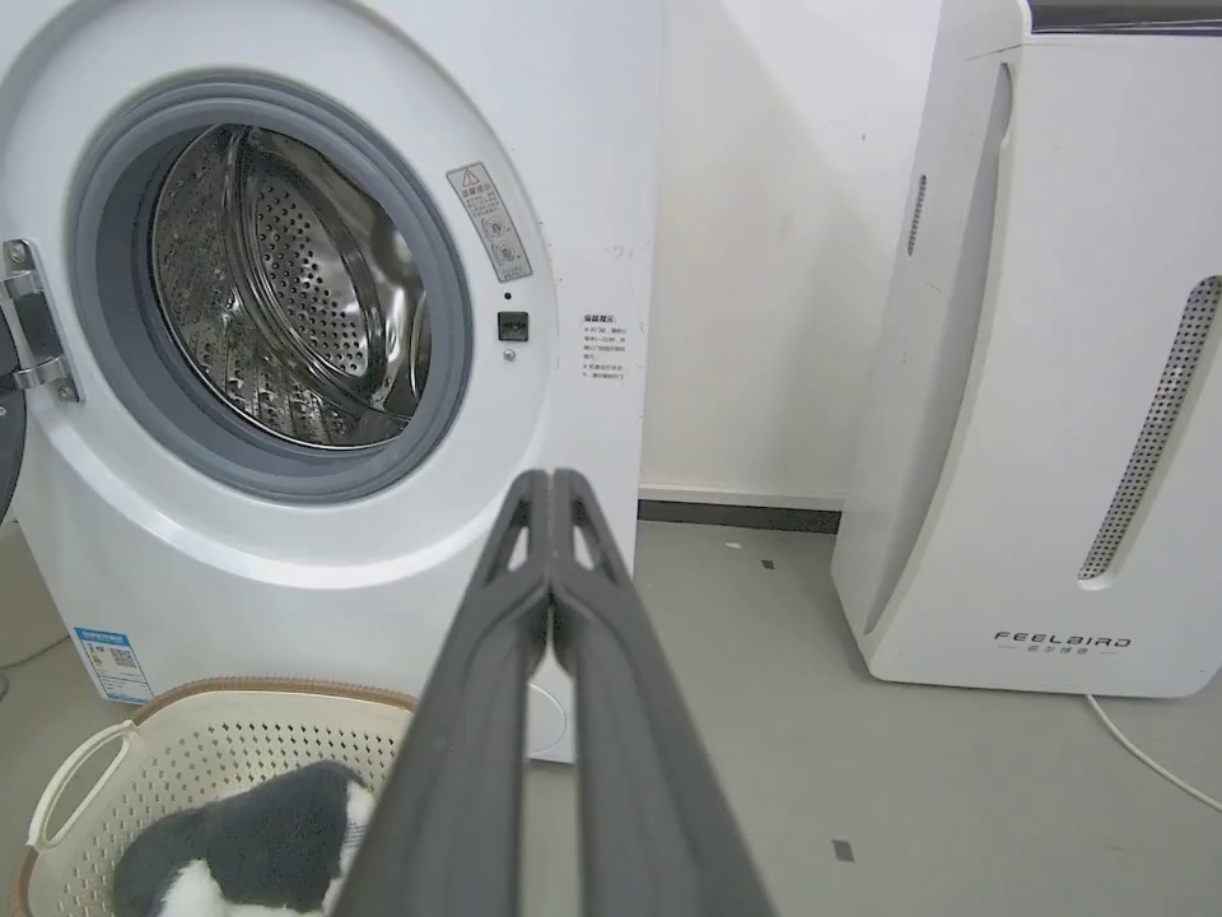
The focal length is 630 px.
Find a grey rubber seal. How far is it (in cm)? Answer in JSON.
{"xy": [290, 473], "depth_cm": 57.1}
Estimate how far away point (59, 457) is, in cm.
56.2
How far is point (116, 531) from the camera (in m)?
0.591
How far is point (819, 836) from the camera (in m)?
0.602
